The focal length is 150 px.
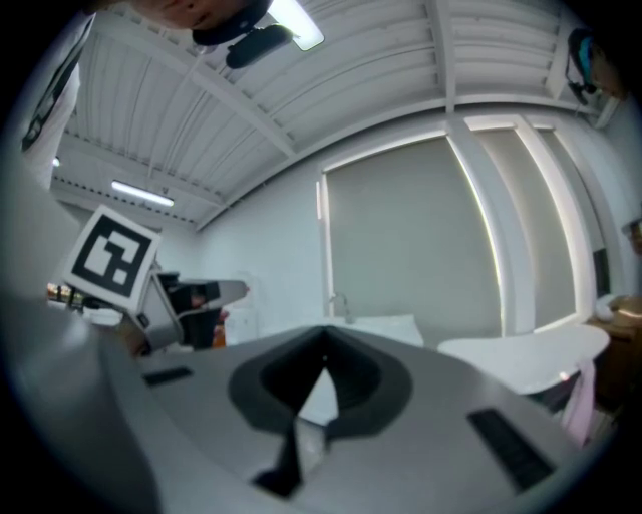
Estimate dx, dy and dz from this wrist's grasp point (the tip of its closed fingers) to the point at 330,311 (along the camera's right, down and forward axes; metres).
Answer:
(0.079, 0.520, 1.339)

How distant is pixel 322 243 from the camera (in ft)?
4.961

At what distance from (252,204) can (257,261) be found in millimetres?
1025

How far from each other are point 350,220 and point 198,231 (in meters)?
4.556

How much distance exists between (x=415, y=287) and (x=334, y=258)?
81.8 cm

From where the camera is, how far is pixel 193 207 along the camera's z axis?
2.836 meters

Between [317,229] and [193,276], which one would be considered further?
[193,276]

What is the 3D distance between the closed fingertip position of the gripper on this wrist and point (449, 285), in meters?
1.364

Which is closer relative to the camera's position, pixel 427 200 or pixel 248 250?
pixel 427 200

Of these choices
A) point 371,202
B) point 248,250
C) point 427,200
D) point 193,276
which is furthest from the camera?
point 193,276

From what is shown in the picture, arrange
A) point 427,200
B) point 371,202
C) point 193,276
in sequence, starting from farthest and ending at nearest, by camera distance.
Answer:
1. point 193,276
2. point 371,202
3. point 427,200

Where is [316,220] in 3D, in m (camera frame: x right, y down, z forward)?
(-0.072, -0.353, 1.562)

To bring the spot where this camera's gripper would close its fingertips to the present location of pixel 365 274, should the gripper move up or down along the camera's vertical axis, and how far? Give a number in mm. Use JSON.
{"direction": "down", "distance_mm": 138}

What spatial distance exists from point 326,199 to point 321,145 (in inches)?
26.08

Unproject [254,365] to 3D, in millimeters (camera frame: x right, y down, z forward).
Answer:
(-30, 49, 54)

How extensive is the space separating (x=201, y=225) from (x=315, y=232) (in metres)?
3.674

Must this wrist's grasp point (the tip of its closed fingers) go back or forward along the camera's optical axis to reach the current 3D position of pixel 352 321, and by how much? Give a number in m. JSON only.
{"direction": "forward", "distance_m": 1.045}

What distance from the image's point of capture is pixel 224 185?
2.323m

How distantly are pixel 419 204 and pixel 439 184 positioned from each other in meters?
0.288

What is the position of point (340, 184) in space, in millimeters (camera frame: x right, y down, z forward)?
(202, -818, 1674)

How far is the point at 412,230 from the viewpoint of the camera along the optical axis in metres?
1.211

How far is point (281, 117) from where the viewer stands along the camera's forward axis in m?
1.358

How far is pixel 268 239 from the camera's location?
1920 millimetres

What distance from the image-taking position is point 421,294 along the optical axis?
1.097m

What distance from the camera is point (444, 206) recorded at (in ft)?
3.556

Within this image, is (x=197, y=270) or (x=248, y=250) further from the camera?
(x=197, y=270)

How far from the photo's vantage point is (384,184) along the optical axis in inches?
55.21
